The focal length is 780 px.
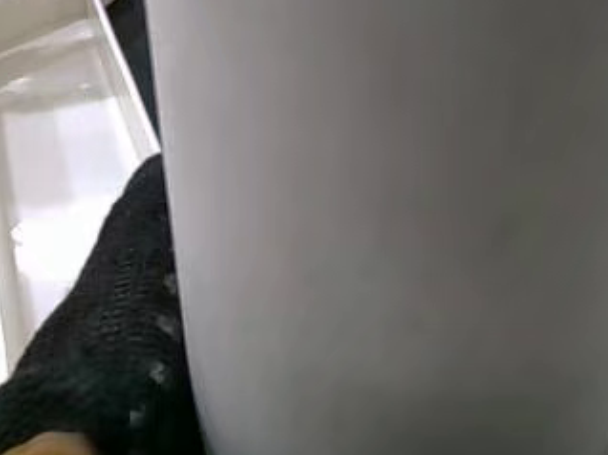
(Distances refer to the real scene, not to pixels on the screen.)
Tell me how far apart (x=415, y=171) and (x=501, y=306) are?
12mm

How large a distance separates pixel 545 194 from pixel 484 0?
0.015 metres

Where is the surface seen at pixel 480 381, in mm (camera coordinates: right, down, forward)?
(12, 10, 55)

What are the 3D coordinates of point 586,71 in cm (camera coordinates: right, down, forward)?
(1.8, -1.0, 5.0)

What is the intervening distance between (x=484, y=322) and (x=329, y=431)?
0.52 inches

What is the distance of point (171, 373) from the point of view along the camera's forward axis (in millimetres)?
61

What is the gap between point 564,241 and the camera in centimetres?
5.6

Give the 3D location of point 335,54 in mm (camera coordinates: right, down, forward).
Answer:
(2, -12, 52)

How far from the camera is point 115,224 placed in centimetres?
7.4

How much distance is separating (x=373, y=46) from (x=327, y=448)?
1.11 inches

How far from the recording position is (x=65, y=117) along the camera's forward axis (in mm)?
315

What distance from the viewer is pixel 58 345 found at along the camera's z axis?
61 mm

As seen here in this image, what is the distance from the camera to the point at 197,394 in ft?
0.205

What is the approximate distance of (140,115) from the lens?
0.902 feet

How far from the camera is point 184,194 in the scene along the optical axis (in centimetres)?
5.6

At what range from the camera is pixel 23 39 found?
1.151ft

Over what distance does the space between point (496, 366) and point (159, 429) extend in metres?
0.025

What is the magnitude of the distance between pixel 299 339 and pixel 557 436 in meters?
0.020
